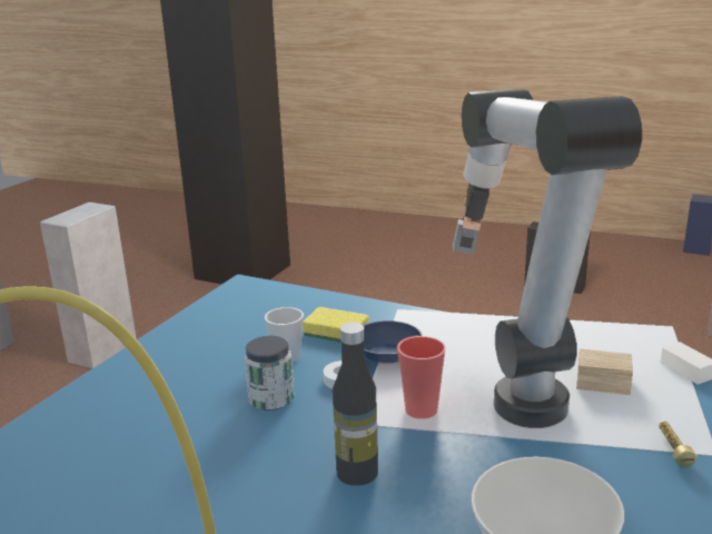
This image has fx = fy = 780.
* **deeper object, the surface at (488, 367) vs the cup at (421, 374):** The surface at (488, 367)
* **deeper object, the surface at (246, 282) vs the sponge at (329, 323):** The surface at (246, 282)
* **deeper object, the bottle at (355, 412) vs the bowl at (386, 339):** The bowl
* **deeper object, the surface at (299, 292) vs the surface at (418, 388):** The surface at (299, 292)
